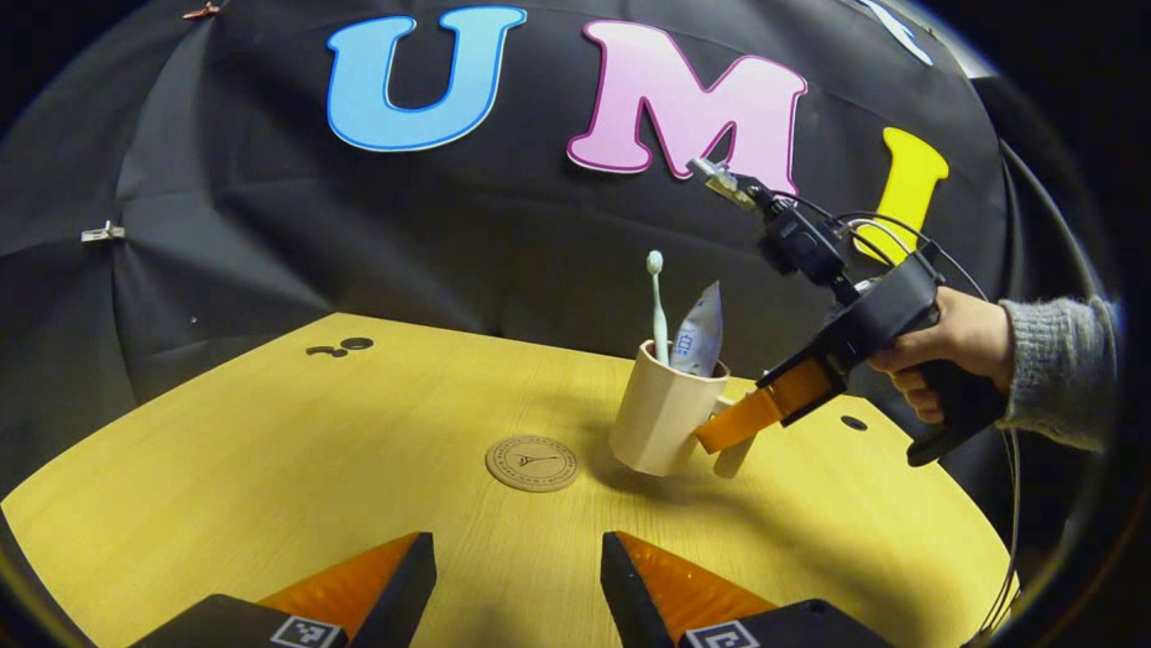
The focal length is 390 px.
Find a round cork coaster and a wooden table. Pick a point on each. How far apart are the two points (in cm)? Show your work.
Round cork coaster: at (533, 463), depth: about 36.0 cm
Wooden table: at (292, 468), depth: about 29.7 cm
Difference across the image: about 21.4 cm
Depth difference = 36.0 - 29.7 = 6.3 cm
Total distance = sqrt(difference across the image^2 + depth difference^2) = sqrt(21.4^2 + 6.3^2) = 22.3 cm
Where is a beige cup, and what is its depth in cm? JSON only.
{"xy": [653, 416], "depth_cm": 28.5}
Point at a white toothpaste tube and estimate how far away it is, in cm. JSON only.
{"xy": [700, 338], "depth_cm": 27.2}
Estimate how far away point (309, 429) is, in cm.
35.8
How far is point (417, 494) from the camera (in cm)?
30.1
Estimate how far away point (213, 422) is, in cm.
32.8
